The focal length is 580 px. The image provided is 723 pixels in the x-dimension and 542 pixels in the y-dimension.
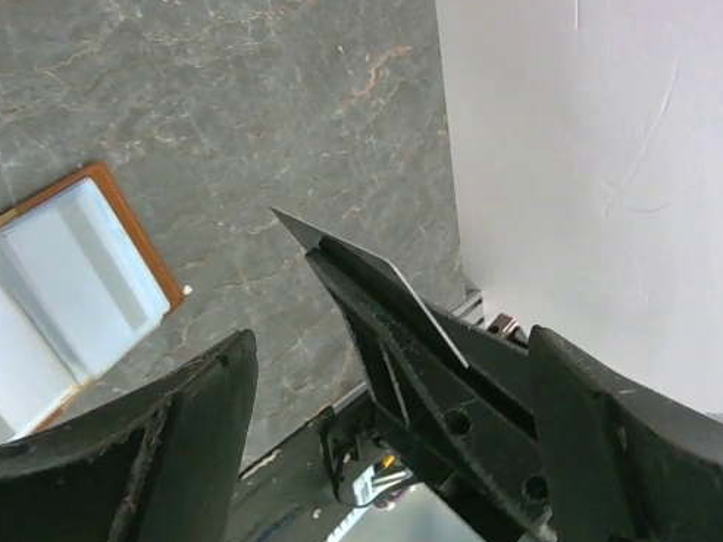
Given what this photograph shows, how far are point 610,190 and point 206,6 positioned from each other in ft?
1.706

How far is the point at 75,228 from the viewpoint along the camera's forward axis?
327mm

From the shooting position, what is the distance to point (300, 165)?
19.84 inches

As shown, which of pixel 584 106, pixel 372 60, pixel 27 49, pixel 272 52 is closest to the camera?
pixel 27 49

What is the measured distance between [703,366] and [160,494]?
784mm

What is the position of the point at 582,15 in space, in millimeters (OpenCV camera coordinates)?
(263, -304, 664)

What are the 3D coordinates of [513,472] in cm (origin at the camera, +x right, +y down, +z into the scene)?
(4.8, 6.3, 17.8)

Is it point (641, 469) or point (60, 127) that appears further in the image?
point (60, 127)

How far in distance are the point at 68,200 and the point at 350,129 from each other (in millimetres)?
303

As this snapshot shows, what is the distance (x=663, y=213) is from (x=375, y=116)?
14.72 inches

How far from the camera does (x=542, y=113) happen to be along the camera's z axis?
71.8 centimetres

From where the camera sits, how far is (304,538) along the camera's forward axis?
1.654 ft

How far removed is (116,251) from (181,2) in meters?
0.180

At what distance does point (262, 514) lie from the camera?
0.463 metres

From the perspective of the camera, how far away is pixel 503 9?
2.315ft

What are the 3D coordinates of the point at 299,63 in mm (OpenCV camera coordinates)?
(-53, -179, 501)

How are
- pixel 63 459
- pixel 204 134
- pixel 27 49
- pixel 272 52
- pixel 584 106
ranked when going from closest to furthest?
pixel 63 459 → pixel 27 49 → pixel 204 134 → pixel 272 52 → pixel 584 106

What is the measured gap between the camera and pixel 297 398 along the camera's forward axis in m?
0.503

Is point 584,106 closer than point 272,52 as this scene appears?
No

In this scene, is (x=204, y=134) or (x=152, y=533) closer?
(x=152, y=533)

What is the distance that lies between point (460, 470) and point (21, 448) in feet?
0.516

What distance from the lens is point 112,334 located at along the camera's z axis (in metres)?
0.345

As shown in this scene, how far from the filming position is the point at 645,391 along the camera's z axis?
0.320 feet
